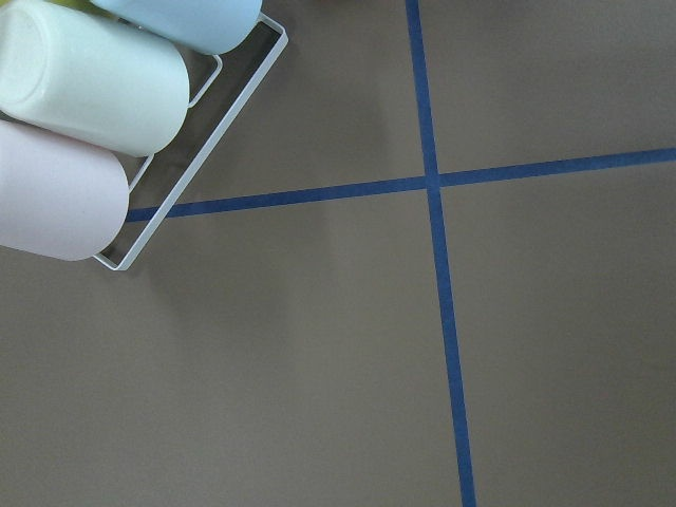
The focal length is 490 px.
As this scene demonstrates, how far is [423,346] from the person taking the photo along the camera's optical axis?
36.5 cm

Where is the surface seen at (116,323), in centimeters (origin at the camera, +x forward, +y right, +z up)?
(38.5, -17.4, -5.3)

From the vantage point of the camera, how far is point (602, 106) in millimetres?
364

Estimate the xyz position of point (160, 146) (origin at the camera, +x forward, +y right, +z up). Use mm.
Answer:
(301, -109, 67)

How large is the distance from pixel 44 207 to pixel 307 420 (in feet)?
0.75

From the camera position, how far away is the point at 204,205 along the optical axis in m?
0.39

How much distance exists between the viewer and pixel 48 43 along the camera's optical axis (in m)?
0.23

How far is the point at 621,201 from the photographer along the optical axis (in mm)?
359

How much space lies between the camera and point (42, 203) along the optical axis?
256 millimetres

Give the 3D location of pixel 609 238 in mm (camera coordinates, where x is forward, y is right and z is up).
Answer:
(359, 198, 13)

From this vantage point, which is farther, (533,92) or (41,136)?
(533,92)

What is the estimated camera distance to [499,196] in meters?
0.37

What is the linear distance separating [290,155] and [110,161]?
135 mm

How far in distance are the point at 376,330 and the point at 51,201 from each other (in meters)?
0.23

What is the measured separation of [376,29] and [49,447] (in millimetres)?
415

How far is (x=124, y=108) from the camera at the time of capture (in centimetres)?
26.8

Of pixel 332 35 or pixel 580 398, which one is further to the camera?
pixel 332 35

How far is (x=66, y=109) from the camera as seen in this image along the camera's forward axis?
247 millimetres

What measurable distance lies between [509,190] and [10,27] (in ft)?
1.05

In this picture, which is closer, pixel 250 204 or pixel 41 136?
pixel 41 136

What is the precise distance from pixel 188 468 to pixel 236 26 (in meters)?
0.31
